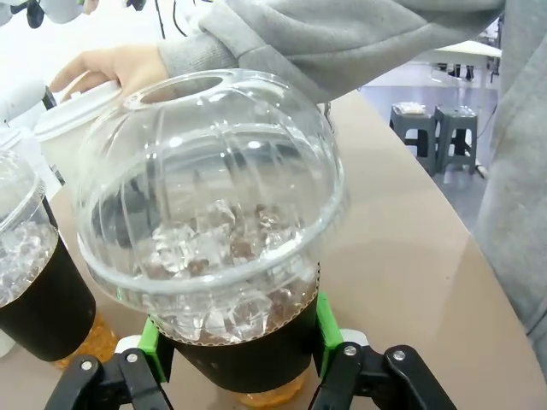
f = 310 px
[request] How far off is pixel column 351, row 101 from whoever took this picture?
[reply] It's 59.8 centimetres away.
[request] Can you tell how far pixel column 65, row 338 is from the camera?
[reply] It's roughly 14.8 centimetres from the lens.
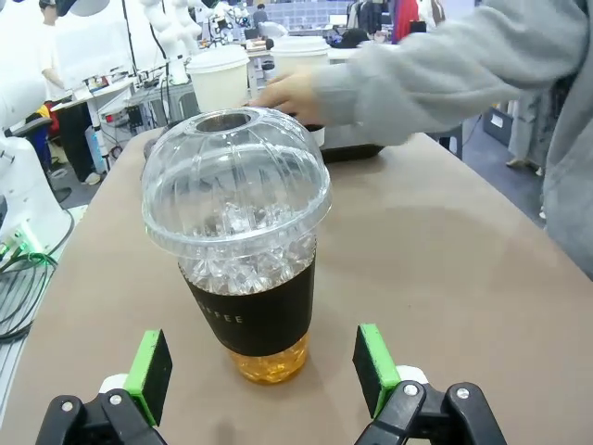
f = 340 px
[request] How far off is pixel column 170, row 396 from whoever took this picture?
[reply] It's 21.6 centimetres away.
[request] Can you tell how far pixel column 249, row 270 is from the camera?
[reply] It's roughly 14.1 centimetres from the lens.
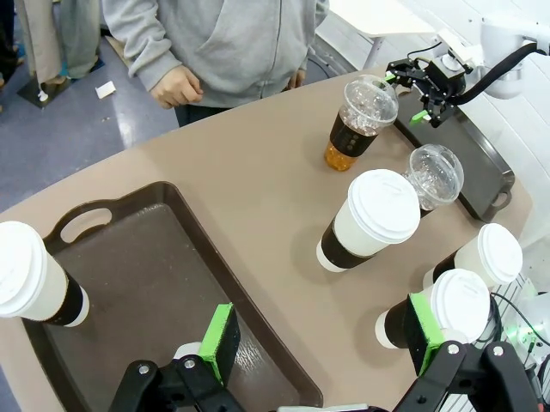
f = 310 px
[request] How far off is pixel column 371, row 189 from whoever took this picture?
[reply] It's 32.8 centimetres away.
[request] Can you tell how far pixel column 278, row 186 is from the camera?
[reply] It's roughly 50.8 centimetres from the lens.
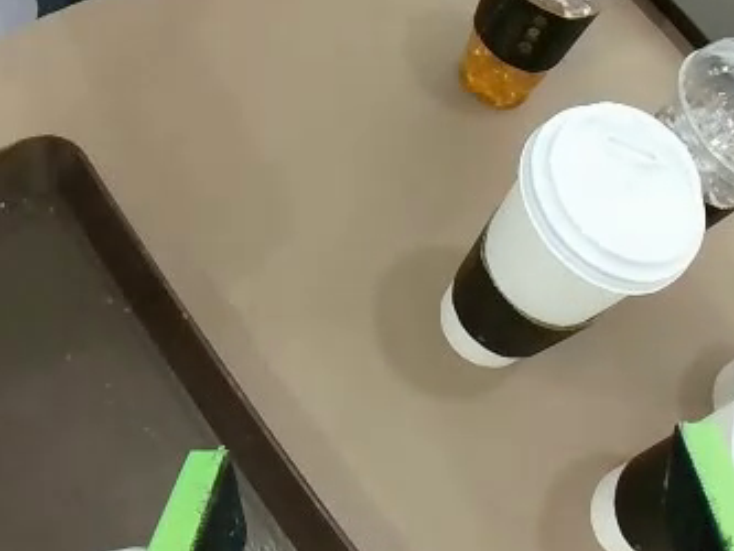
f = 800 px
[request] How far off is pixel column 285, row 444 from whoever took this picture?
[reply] It's 42.1 centimetres away.
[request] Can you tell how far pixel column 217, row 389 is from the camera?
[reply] It's roughly 40.2 centimetres from the lens.
